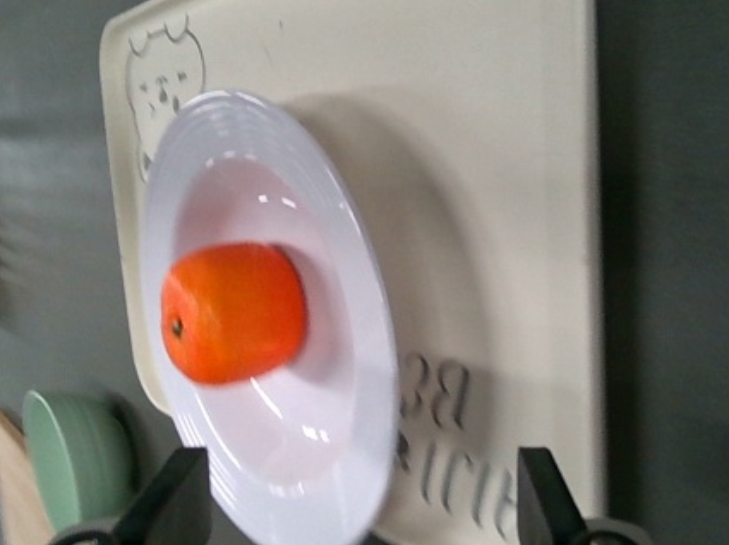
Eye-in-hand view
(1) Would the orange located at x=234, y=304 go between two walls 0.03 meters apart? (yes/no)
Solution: No.
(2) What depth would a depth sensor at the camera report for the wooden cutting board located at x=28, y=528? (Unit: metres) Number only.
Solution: 0.854
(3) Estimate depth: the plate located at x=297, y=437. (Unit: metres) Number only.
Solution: 0.348
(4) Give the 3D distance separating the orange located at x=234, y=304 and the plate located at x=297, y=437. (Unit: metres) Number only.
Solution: 0.092
